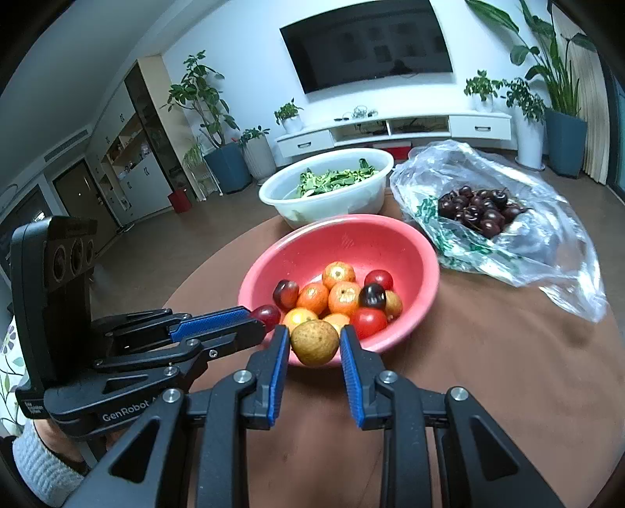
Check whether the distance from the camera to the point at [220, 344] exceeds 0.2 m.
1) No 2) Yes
1
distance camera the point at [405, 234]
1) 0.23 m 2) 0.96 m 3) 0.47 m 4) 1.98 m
1
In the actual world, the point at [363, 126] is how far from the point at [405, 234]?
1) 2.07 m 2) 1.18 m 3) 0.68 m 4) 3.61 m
1
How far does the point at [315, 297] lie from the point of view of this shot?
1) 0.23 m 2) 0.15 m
1
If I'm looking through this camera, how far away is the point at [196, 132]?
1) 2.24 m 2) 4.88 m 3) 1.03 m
1
